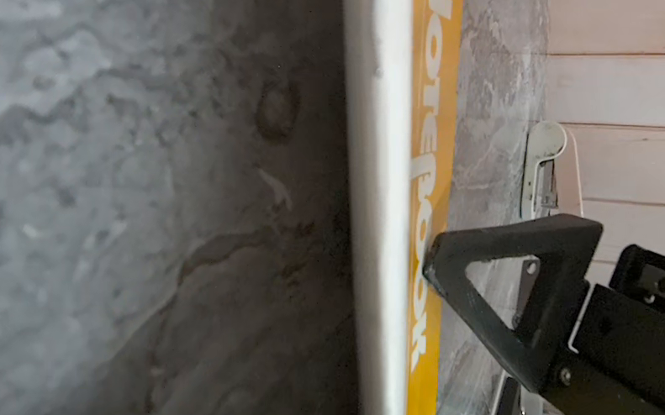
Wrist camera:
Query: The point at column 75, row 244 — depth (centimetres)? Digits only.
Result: 6.8
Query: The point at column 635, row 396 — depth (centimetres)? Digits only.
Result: 18.9
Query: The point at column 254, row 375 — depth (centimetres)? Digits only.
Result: 10.4
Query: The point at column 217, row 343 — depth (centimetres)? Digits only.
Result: 9.4
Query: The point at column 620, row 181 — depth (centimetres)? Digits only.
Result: 50.8
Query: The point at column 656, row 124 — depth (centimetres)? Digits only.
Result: 47.1
